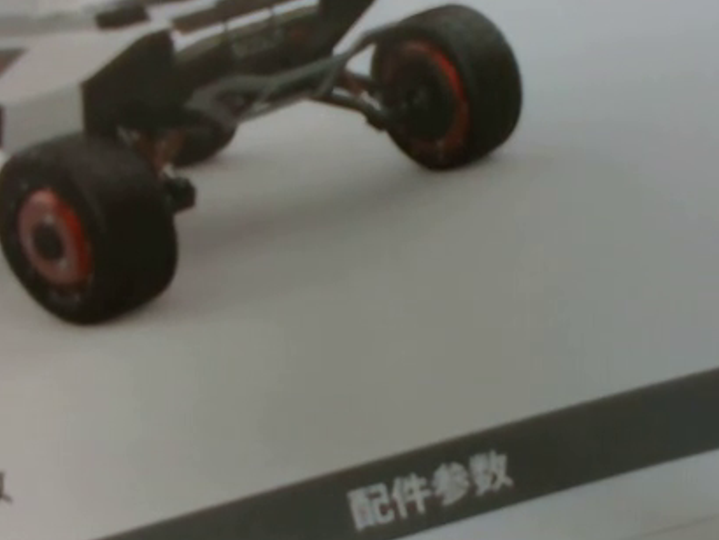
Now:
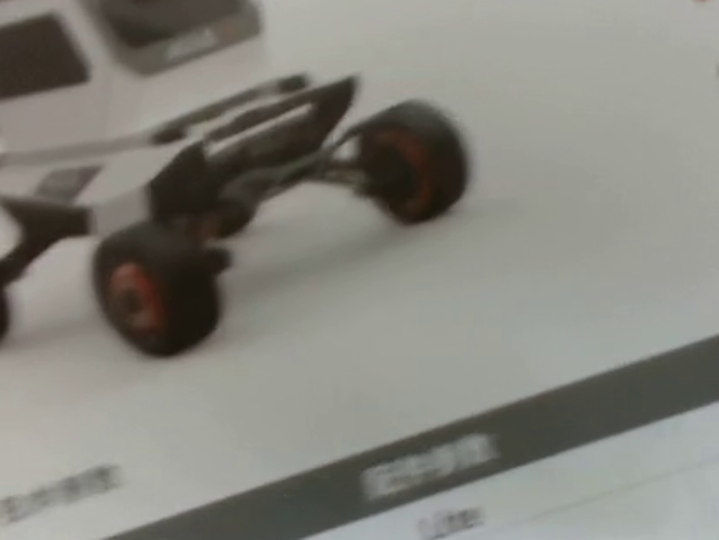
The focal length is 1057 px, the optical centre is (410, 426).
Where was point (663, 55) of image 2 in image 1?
out of view
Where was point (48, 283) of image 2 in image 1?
out of view
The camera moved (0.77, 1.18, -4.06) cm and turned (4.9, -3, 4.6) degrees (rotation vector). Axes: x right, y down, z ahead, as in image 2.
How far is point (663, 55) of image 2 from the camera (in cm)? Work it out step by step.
Match in image 1: out of view, so can't triangulate
Estimated depth ~ 16.6 cm
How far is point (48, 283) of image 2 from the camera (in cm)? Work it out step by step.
Match in image 1: out of view, so can't triangulate
Estimated depth ~ 15.7 cm
